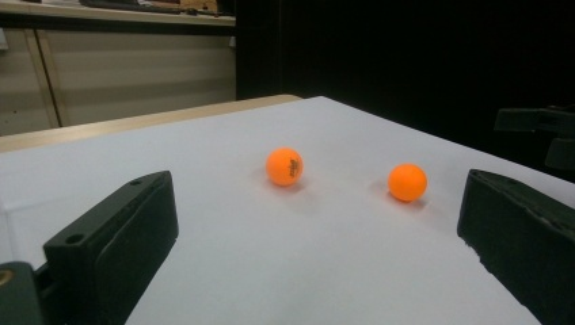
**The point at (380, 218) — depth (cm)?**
29.1 cm

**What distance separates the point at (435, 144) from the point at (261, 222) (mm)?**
357 mm

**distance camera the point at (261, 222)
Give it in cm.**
26.5 cm

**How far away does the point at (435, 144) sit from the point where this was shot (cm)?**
48.5 cm

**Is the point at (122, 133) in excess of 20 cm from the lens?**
yes

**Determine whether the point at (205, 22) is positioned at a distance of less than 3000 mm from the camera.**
yes

